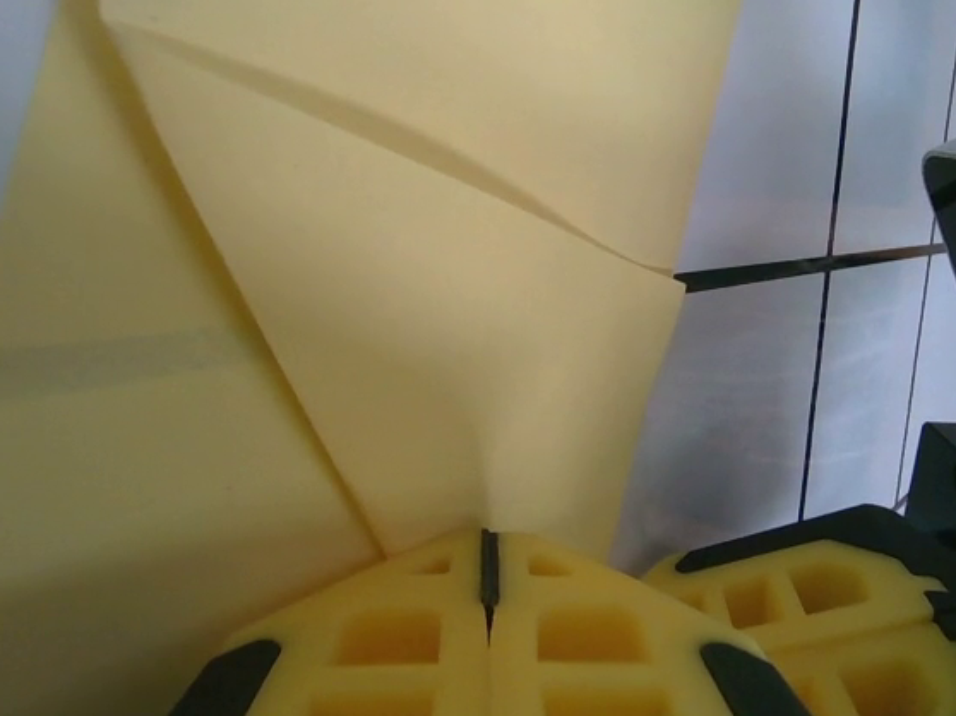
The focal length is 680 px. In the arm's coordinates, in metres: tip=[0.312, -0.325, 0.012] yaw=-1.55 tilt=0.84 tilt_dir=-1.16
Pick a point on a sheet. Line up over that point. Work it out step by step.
Sheet: at (413, 230)
Going straight down, the gripper lands at: (472, 556)
Gap right in the picture ≈ -0.010 m
Gap up in the picture ≈ 0.046 m
Picture right, in the arm's axes = (cos(yaw), sin(yaw)) = (cos(-1.55), sin(-1.55)) = (0.021, -1.000)
Picture up, in the arm's axes = (-sin(yaw), cos(yaw)) = (1.000, 0.021)
Move = gap right · picture right + gap up · picture up = -0.010 · (0.021, -1.000) + 0.046 · (1.000, 0.021) = (0.046, 0.011) m
New position = tip + move = (0.312, -0.325) + (0.046, 0.011) = (0.358, -0.314) m
Length of the move = √(0.046² + 0.011²) = 0.047 m
Already lined up (within 0.02 m)? 0.047 ≥ 0.02, so no
